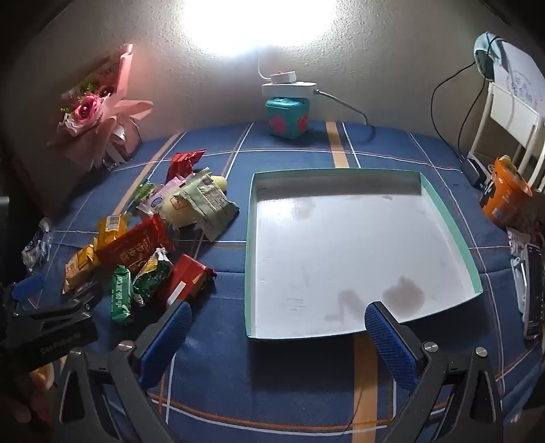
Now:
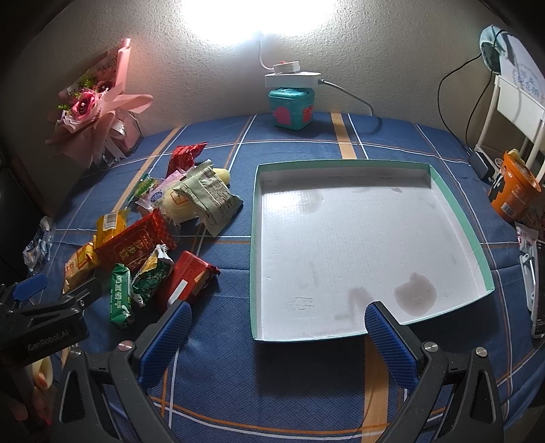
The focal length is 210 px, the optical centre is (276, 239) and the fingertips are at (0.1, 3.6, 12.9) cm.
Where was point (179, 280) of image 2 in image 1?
[177, 281]
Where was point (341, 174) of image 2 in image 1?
[334, 182]
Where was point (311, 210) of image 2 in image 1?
[303, 216]
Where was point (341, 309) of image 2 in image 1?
[331, 309]
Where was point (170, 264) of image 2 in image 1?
[169, 267]
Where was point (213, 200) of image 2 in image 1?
[211, 207]
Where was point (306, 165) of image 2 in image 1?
[300, 173]
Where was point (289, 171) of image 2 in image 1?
[283, 179]
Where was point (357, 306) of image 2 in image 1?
[347, 307]
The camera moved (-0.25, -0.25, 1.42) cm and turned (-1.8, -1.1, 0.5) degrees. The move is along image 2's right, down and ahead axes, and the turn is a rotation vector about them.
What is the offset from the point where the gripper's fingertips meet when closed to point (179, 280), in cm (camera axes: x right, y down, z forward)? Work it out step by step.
Same point in image 1: (177, 281)
Lens distortion: small
Corrected for the turn = (177, 281) rotated by (1.8, 1.1, -0.5) degrees = (183, 275)
Parallax in y = 275 - 280 = -5 px, too small to triangulate
Estimated depth ≈ 20.7 cm
Right of the camera ≈ -10.5 cm
Down from the camera ≈ 4.4 cm
Offset = (right, down, depth) - fingertips = (-10.5, 4.4, 20.7) - (0.1, 3.6, 12.9) = (-10.6, 0.8, 7.8) cm
Between the fingers? no
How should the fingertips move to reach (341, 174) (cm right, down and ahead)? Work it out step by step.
Same point in image 1: (334, 182)
Lens distortion: small
Corrected for the turn = (334, 182) rotated by (1.8, 1.1, -0.5) degrees = (338, 174)
Parallax in x = 338 - 341 = -3 px, too small to triangulate
Estimated depth ≈ 29.8 cm
Right of the camera ≈ 10.0 cm
Down from the camera ≈ -9.9 cm
Offset = (right, down, depth) - fingertips = (10.0, -9.9, 29.8) - (0.1, 3.6, 12.9) = (9.9, -13.5, 16.9) cm
Between the fingers? no
